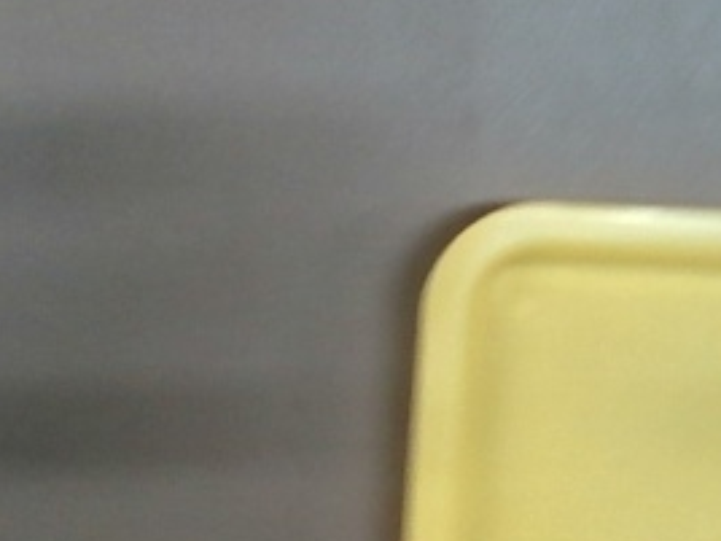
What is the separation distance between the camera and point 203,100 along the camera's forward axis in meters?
0.361

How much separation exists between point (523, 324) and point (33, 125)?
0.185 metres

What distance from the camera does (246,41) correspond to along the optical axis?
0.358 metres

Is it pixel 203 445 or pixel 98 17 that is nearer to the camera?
pixel 98 17

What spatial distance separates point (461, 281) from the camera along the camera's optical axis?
0.343 metres

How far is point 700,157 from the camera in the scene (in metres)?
0.365

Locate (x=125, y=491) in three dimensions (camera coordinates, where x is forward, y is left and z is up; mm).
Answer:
(384, 89, -83)

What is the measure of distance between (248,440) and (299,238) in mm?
77

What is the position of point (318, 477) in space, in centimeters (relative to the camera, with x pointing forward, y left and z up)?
(38.3, 1.6, -7.7)

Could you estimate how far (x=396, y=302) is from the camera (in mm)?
373

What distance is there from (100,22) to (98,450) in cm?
15.3

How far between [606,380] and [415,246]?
0.085 meters

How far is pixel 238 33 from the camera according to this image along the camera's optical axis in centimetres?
35.8

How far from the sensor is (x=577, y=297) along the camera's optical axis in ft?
1.223

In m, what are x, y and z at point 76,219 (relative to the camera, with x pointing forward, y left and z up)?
(0.368, 0.100, 0.018)

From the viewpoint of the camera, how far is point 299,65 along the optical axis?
1.180ft

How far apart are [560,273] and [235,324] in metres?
0.117

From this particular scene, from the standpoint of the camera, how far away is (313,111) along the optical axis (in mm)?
362

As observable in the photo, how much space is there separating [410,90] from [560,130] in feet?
0.175
